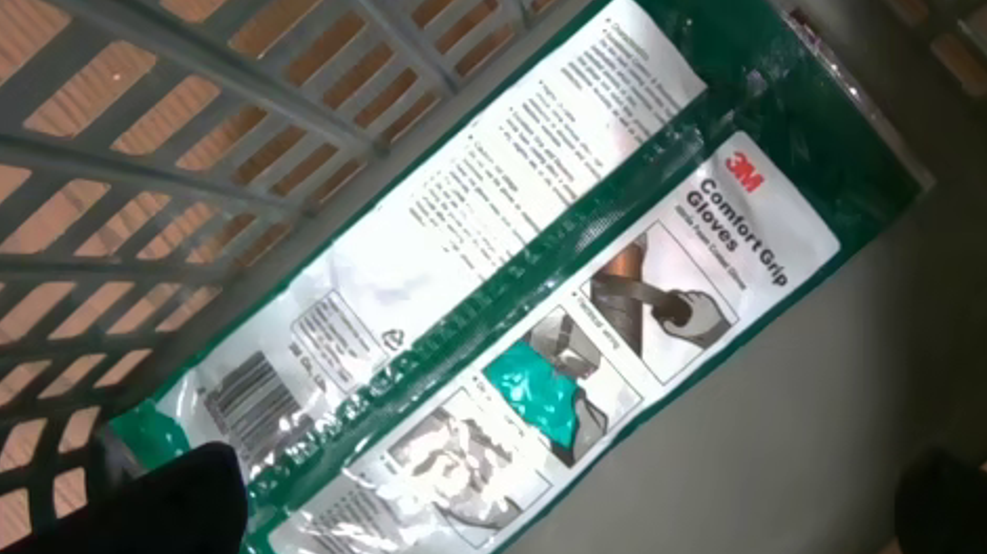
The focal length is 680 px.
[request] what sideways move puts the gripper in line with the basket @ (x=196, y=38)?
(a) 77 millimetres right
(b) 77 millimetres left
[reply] b
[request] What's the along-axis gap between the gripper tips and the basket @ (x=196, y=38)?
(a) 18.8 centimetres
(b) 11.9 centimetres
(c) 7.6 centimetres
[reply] c
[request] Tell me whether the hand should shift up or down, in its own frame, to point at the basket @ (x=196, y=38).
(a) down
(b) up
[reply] b
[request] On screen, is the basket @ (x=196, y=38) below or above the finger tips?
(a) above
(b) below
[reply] a
